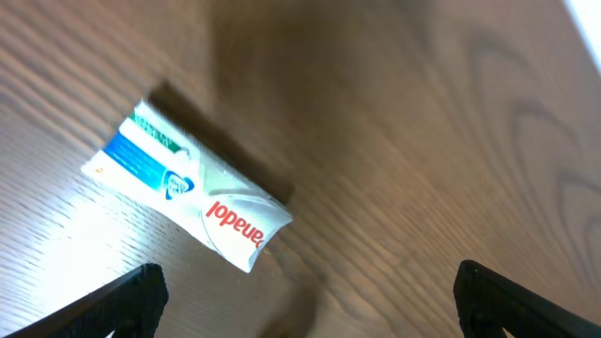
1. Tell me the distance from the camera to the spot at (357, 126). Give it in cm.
24.0 cm
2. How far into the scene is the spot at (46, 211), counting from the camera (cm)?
18.8 cm
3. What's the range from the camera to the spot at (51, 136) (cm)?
18.0 cm
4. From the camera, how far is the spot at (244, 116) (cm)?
21.2 cm
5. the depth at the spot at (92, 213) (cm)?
19.6 cm
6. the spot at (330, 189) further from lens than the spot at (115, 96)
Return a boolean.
true
